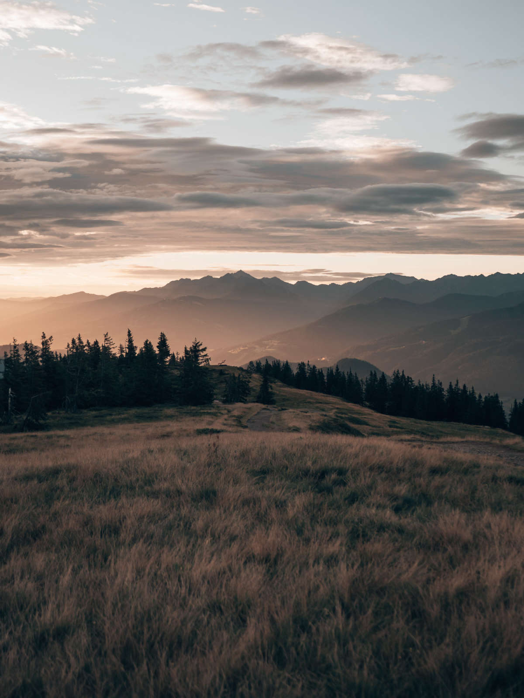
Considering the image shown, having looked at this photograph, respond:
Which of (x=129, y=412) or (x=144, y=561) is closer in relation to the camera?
(x=144, y=561)

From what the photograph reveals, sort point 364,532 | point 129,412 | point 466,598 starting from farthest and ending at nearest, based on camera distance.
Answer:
point 129,412 > point 364,532 > point 466,598

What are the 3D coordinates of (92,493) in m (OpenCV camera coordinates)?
(-3.10, 2.65, 7.95)

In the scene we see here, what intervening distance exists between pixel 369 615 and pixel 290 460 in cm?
642

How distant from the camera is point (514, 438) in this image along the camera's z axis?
3444cm

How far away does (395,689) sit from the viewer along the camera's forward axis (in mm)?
3098

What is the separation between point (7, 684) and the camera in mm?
3195

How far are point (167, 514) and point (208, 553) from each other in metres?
1.80

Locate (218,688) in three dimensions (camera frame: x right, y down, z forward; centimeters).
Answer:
(-31, 240, 307)

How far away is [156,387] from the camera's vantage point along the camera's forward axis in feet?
246

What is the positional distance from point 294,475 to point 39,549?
5.06 metres

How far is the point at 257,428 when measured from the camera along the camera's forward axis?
114ft

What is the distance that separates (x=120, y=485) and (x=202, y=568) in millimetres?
4340

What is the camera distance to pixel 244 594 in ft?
13.9

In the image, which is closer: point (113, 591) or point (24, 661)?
point (24, 661)

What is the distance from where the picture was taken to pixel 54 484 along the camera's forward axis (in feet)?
28.0

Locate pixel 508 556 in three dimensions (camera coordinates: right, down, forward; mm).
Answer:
(2796, 2356, 4926)

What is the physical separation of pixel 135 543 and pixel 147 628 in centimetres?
200

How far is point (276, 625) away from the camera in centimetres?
377

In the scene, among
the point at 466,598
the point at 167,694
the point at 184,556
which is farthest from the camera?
the point at 184,556

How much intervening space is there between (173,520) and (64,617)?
2.62 metres

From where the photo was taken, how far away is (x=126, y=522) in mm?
6156

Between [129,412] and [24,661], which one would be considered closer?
[24,661]
